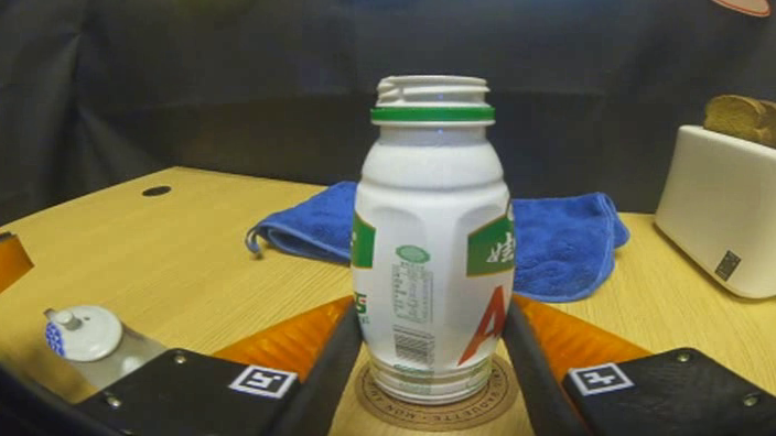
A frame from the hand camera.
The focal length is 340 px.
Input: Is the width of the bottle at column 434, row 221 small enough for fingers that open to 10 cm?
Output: yep
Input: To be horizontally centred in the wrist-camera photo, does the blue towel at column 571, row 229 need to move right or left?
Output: left
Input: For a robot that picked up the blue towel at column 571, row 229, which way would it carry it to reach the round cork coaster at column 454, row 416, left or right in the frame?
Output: left
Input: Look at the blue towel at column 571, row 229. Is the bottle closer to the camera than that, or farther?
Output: closer
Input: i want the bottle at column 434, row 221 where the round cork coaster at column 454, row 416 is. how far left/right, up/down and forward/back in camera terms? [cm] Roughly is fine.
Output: right by 2 cm, down by 12 cm, forward by 3 cm
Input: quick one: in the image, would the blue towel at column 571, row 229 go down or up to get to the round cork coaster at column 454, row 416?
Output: down
